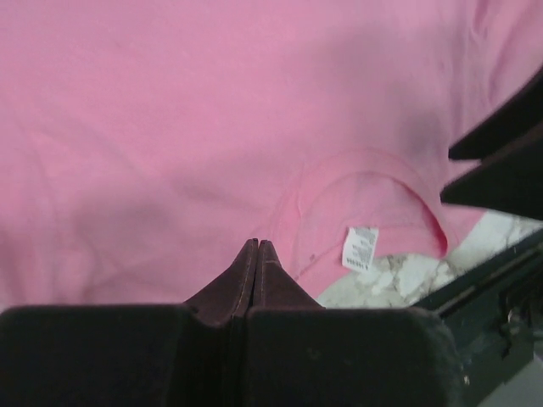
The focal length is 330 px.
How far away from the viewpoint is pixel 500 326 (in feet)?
1.25

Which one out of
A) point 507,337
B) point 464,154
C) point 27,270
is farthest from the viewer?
point 507,337

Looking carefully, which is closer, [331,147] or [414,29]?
[331,147]

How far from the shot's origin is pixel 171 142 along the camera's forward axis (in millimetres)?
197

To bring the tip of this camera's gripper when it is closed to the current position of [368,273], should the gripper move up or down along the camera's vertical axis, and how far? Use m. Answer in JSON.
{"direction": "down", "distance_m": 0.037}

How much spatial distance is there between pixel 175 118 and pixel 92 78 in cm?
4.7

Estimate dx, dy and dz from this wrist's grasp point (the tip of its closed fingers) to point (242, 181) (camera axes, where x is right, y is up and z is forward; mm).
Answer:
(-14, 36, 70)

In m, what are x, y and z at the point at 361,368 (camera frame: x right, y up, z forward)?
(0.008, -0.015, 0.030)

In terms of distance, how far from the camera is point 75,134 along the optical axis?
0.17 meters

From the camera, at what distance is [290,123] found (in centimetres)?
23.3

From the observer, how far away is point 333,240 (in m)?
0.26

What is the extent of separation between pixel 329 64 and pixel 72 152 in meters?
0.18

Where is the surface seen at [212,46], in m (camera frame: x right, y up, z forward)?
(-0.038, 0.100, 0.205)

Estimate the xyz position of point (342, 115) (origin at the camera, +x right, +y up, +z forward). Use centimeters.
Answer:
(5.3, 7.0, 25.4)

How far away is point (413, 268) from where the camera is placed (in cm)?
30.9

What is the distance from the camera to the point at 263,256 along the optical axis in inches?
4.79

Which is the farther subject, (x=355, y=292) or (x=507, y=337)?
(x=507, y=337)

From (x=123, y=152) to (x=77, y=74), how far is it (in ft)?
0.15

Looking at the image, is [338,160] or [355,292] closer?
[338,160]

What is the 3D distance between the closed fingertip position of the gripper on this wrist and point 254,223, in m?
0.08

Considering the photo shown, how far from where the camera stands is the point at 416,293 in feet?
1.03

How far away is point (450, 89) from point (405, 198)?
116 mm

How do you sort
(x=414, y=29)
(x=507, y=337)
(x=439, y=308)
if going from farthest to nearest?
(x=507, y=337)
(x=439, y=308)
(x=414, y=29)

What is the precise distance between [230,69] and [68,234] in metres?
0.14

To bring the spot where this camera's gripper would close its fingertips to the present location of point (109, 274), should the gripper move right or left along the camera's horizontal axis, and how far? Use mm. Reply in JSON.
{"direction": "left", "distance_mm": 87}

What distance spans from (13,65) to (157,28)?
0.245 feet

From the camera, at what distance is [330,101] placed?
0.815 ft
